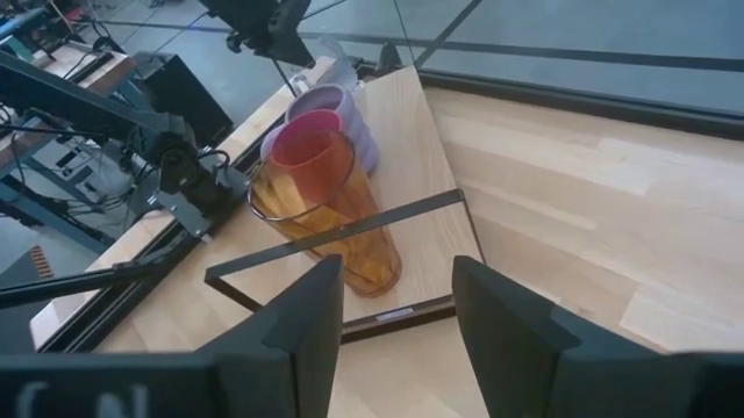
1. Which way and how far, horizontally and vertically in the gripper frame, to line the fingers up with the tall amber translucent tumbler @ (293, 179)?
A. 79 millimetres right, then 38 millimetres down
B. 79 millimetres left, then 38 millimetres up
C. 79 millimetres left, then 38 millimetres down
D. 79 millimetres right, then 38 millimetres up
C. 79 millimetres left, then 38 millimetres down
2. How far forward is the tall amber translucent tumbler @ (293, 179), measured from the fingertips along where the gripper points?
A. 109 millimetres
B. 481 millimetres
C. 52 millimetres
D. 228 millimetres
D. 228 millimetres
